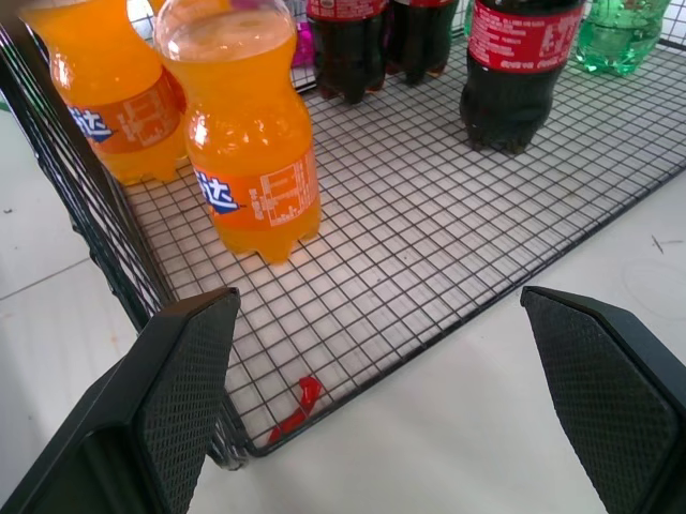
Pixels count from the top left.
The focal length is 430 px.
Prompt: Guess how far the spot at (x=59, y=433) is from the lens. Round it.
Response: 6cm

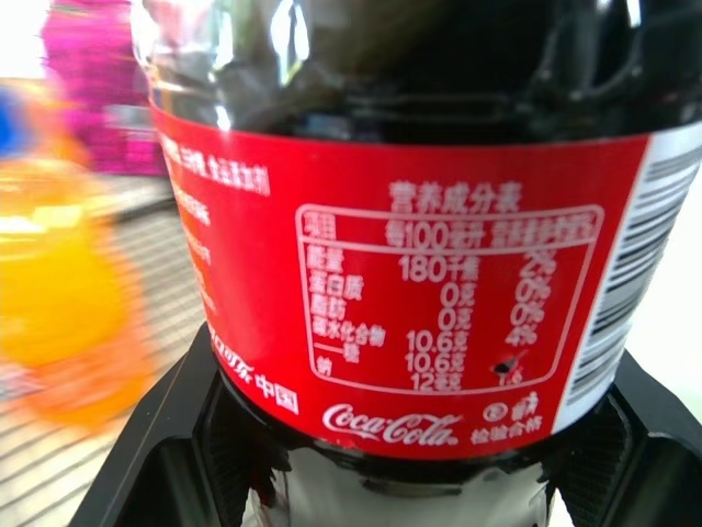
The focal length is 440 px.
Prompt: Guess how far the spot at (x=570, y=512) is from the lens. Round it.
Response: 7cm

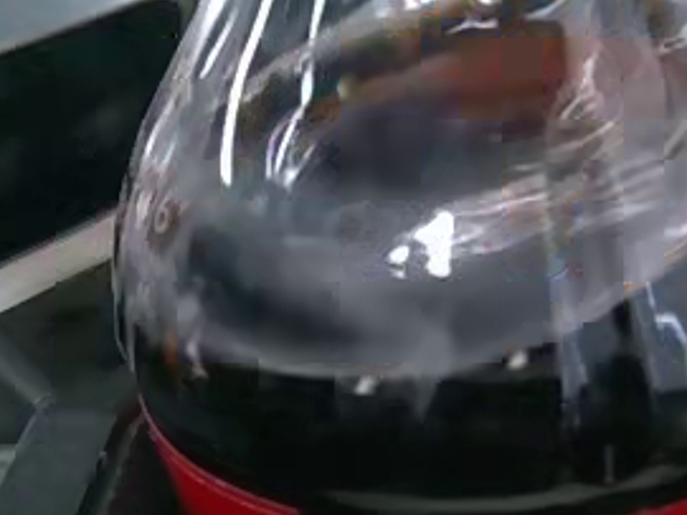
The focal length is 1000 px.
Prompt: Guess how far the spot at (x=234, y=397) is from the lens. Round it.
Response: 6cm

